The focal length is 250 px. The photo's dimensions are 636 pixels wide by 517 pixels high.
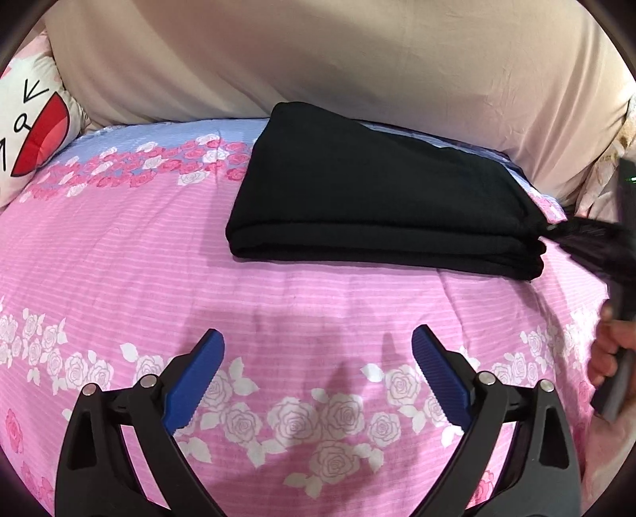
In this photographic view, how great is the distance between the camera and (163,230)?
0.176 metres

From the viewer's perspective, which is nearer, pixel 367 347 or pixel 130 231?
pixel 367 347

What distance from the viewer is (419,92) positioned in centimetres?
27.2

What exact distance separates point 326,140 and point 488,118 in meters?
0.333

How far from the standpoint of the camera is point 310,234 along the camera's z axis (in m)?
0.150

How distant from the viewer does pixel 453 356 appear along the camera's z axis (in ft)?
0.265

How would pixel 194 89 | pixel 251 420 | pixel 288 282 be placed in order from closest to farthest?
pixel 251 420 → pixel 288 282 → pixel 194 89

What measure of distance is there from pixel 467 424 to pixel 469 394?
0.036ft

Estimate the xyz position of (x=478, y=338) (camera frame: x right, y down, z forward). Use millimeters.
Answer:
(122, 61, 146)

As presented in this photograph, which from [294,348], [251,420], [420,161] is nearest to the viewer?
[251,420]

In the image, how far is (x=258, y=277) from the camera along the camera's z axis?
16.0cm

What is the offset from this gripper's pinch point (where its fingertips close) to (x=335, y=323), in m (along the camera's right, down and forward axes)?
(0.012, 0.006, 0.014)

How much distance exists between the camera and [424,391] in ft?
0.394

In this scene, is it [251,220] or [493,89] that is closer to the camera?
[251,220]

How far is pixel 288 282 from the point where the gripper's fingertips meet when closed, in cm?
4.0

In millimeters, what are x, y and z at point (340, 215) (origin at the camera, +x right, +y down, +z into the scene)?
(15, -26, 150)

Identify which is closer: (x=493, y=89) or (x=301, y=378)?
(x=301, y=378)

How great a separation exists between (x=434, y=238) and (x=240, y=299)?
0.138 meters

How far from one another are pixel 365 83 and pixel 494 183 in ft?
0.710

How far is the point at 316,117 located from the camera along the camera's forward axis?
0.241 meters

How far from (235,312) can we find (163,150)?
0.289m

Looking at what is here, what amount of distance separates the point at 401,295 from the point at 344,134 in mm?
164

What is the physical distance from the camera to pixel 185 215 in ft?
0.626

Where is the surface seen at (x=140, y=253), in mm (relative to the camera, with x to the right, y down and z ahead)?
(-139, -4, 157)

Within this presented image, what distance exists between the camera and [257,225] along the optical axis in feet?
0.487

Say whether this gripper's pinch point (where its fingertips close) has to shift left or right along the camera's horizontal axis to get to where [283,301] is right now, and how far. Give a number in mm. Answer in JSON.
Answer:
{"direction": "left", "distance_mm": 20}

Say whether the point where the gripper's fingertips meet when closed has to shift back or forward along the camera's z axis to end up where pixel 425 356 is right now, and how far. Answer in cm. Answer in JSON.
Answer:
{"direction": "back", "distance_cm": 3.4}
